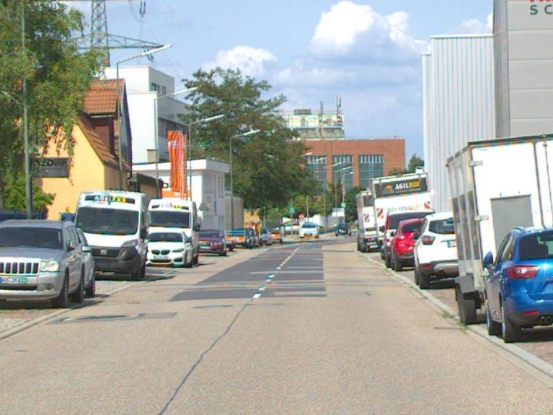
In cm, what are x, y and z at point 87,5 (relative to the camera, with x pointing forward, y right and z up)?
(7902, -602, 639)

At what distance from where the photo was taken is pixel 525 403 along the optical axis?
64.9 ft

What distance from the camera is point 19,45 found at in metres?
75.8

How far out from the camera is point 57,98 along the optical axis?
75.9 meters

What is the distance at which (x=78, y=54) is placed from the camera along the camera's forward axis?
7676 centimetres

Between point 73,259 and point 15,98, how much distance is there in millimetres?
20292

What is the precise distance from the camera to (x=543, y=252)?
30184mm

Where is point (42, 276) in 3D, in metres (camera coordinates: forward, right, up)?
(47.34, -4.47, -1.30)

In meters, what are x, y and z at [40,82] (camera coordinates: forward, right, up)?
(77.26, -7.36, 3.87)

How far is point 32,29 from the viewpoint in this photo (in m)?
75.3

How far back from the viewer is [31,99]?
224 ft

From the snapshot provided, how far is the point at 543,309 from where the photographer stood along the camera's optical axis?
2951 centimetres

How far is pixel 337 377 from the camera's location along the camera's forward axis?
23581 millimetres
